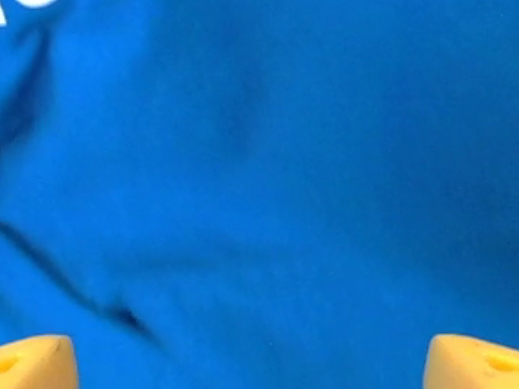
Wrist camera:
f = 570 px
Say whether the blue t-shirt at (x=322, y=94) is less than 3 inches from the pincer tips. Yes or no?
no
